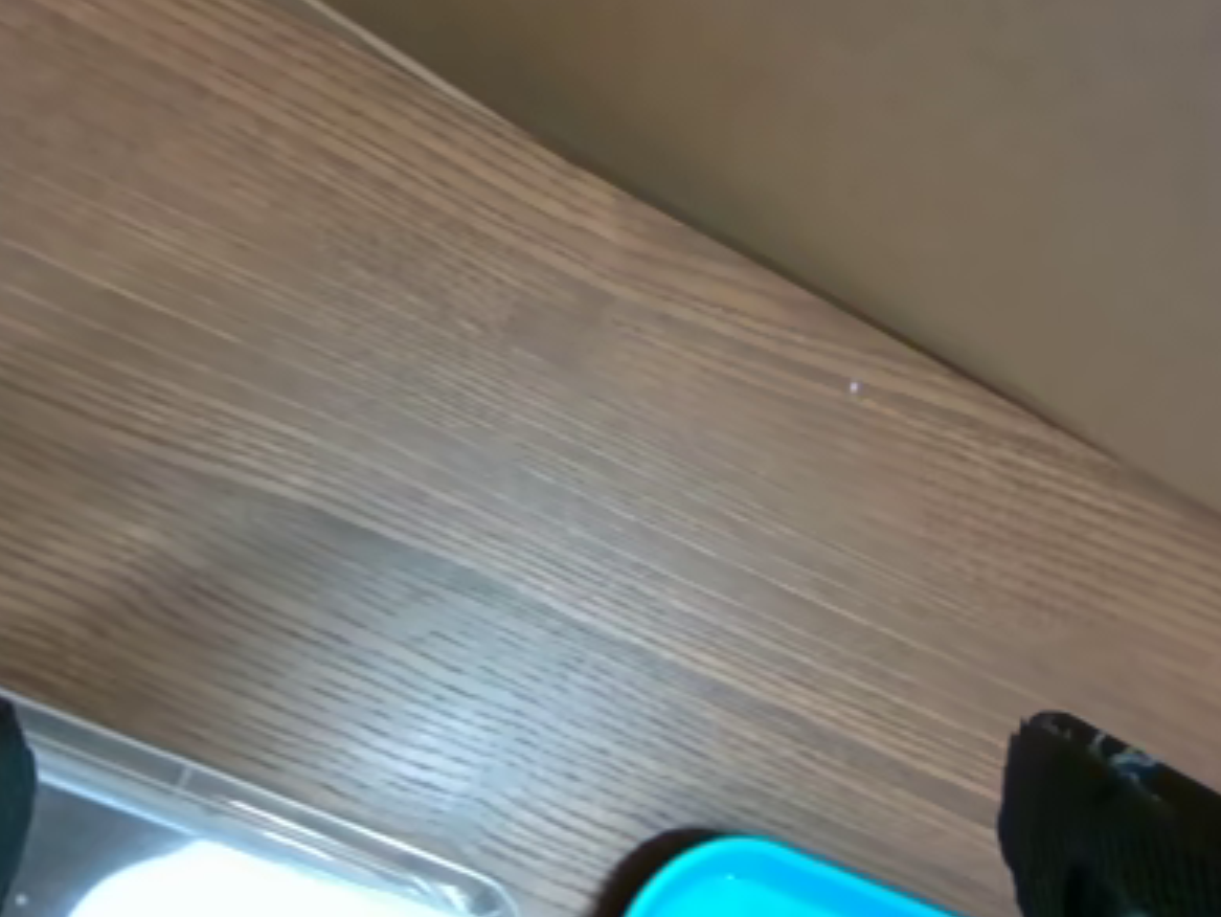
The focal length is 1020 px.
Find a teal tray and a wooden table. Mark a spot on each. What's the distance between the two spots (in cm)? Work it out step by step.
Teal tray: pixel (773, 902), depth ≈ 35.3 cm
Wooden table: pixel (299, 362), depth ≈ 35.6 cm
Gap in the image plane ≈ 25.0 cm
Depth gap = 35.6 - 35.3 = 0.3 cm
Distance = sqrt(gap in the image plane^2 + depth gap^2) = sqrt(25.0^2 + 0.3^2) = 25.0 cm
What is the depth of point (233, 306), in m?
0.35
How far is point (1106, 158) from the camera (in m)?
0.31
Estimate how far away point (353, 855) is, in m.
0.32
